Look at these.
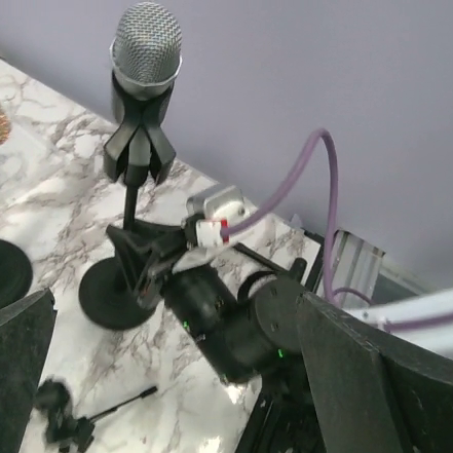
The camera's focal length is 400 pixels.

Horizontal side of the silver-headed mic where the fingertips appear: right
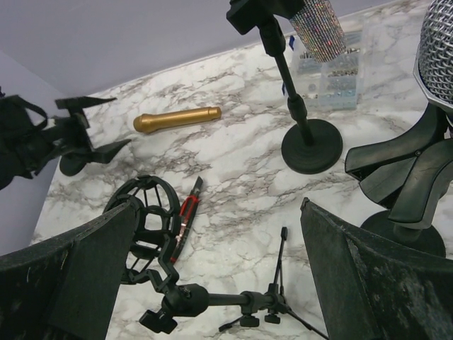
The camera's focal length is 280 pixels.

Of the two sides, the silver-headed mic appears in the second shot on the right.
